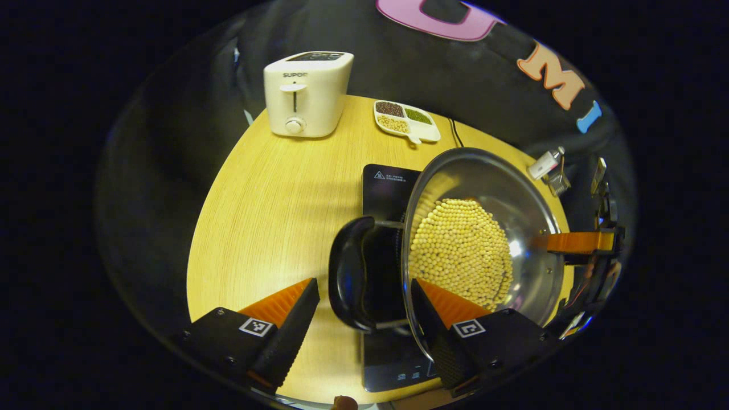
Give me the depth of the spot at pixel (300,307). The depth is 96 millimeters.
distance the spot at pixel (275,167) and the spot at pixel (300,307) Roughly 239 millimeters in a straight line.
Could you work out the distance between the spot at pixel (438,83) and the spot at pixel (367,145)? Approximately 320 millimeters.
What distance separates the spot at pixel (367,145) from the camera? 312 millimeters from the camera.
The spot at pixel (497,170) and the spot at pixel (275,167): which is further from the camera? The spot at pixel (275,167) is more distant.
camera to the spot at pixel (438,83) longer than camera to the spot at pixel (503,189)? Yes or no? yes
